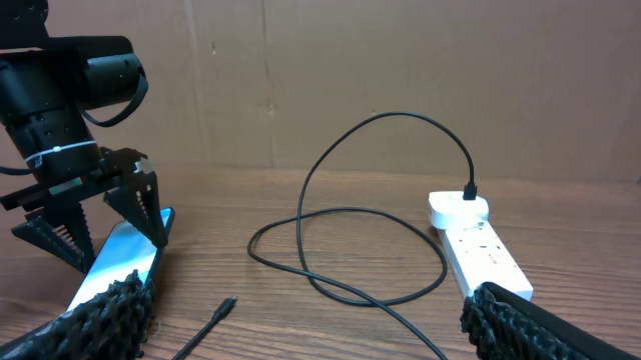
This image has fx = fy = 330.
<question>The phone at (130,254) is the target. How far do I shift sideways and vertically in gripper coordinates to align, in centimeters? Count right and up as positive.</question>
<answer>-18.4, -12.7</answer>
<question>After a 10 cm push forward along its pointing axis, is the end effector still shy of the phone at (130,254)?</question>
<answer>Yes.</answer>
